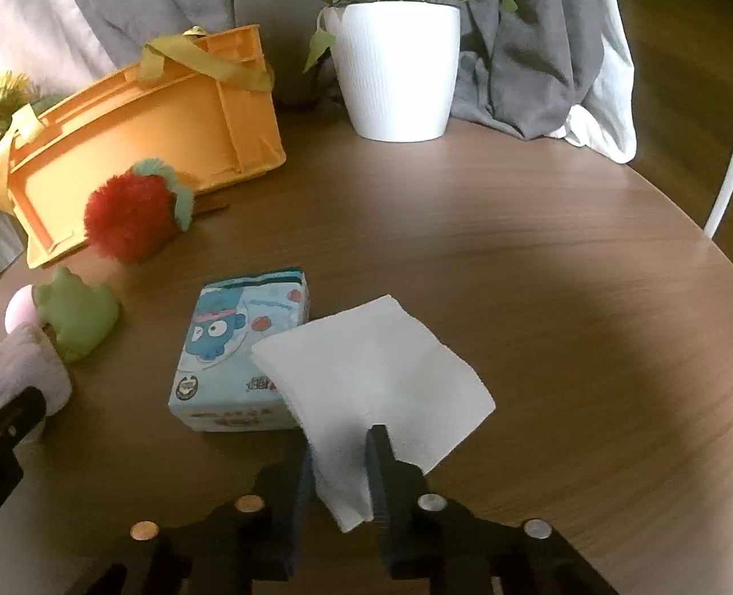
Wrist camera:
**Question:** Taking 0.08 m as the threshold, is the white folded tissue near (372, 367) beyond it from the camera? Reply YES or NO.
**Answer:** YES

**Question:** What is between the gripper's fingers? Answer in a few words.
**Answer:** A white tissue

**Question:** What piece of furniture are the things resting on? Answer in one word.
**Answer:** Table

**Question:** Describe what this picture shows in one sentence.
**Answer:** A gripper with black fingers holds a white tissue beside a light blue cartoon-printed pack on a brown wooden surface, with a yellow-orange container, a fluffy red object, small soft-looking toys and a white plant pot around it.

